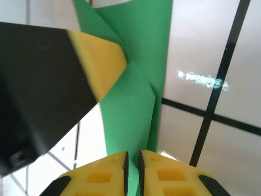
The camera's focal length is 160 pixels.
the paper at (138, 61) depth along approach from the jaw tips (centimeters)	4
